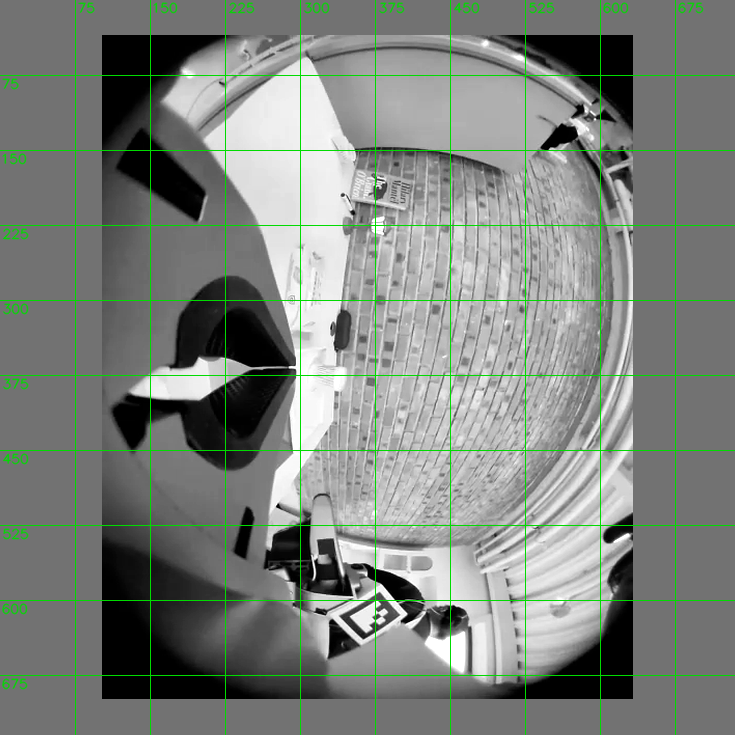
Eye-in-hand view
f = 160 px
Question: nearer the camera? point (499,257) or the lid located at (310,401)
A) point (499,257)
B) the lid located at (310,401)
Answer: B) the lid located at (310,401)

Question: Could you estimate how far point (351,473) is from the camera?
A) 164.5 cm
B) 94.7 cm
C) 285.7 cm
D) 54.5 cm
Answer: B) 94.7 cm

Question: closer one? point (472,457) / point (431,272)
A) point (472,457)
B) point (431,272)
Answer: B) point (431,272)

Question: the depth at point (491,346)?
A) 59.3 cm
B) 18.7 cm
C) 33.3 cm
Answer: A) 59.3 cm

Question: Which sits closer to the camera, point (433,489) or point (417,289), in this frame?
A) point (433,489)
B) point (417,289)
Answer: B) point (417,289)

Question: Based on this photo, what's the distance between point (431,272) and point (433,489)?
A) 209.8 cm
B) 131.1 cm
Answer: B) 131.1 cm

